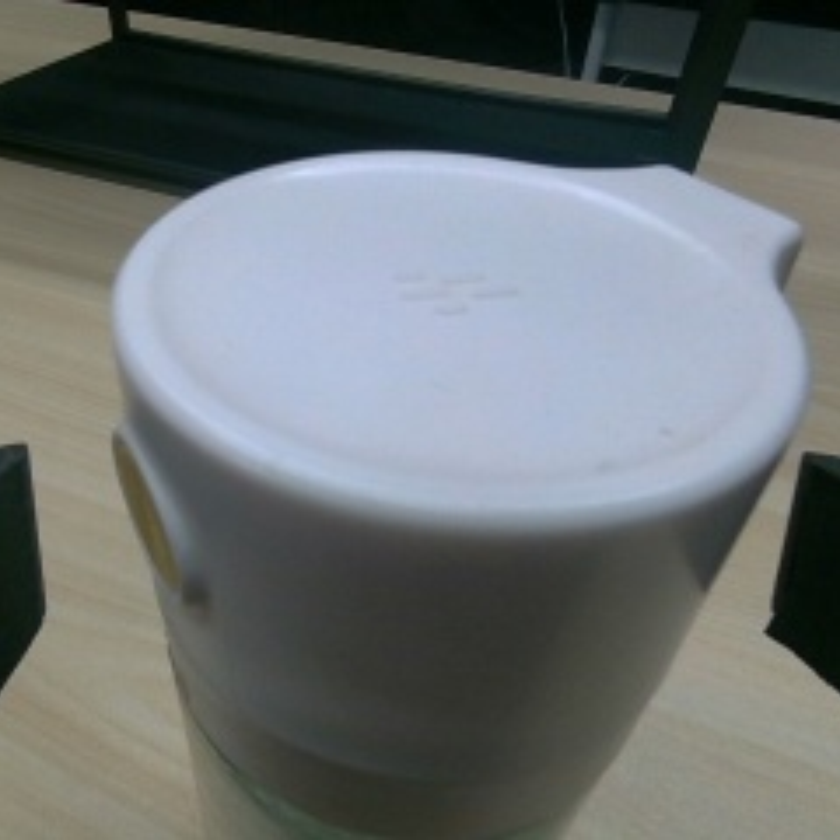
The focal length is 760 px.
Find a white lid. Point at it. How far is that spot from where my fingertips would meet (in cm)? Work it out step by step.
Where the fingertips would meet: at (395, 463), depth ≈ 11.2 cm
White lid: at (474, 341), depth ≈ 6.5 cm
Forward = object depth - fingertip depth = 6.5 - 11.2 = -4.7 cm
Right of the fingertips ≈ 0.3 cm
Down from the fingertips ≈ -1.3 cm
Straight-line distance = √(forward² + right² + down²) = √((-4.7)² + 0.3² + (-1.3)²) = 4.9 cm
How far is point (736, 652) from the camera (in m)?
0.20
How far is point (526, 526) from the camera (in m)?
0.05
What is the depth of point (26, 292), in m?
0.32
